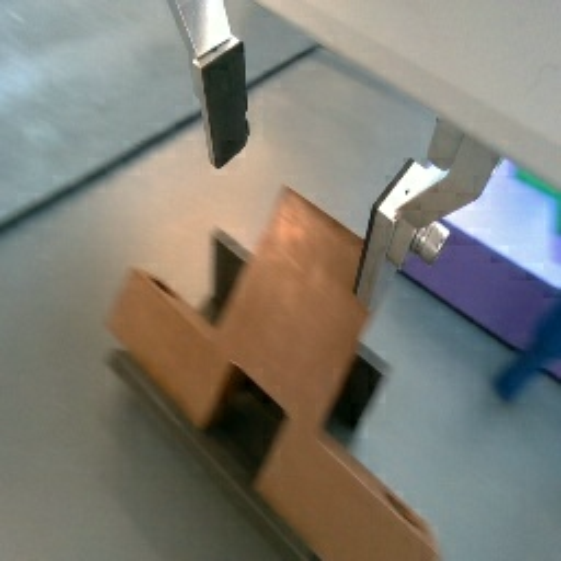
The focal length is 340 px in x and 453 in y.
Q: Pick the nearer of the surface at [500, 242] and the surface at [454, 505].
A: the surface at [454, 505]
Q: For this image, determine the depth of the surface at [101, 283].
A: 0.242 meters
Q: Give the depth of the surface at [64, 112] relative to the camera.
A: 0.282 meters
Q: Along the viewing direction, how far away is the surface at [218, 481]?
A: 0.150 meters
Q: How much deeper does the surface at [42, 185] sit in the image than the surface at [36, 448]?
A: 0.088 meters
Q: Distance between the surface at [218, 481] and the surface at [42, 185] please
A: 0.232 meters
